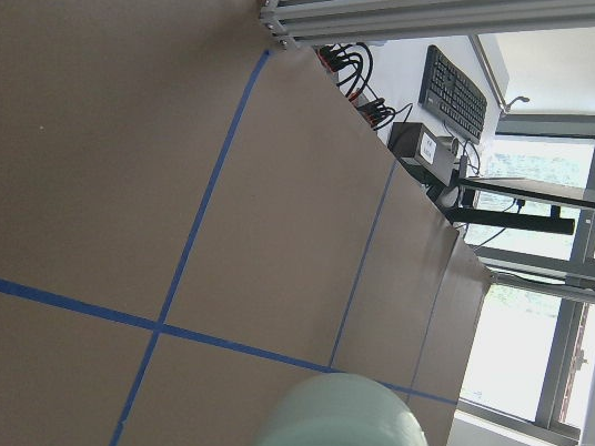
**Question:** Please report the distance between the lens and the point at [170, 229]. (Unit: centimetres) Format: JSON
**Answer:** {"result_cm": 54.9}

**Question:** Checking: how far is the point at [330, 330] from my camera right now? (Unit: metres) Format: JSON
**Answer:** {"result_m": 0.850}

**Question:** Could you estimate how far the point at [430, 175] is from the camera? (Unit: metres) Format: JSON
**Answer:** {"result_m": 1.213}

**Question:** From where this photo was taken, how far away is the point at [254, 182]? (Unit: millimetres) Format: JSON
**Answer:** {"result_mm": 647}

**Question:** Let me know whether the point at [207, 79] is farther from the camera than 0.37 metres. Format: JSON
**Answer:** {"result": true}

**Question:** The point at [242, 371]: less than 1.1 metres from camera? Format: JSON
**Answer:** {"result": true}

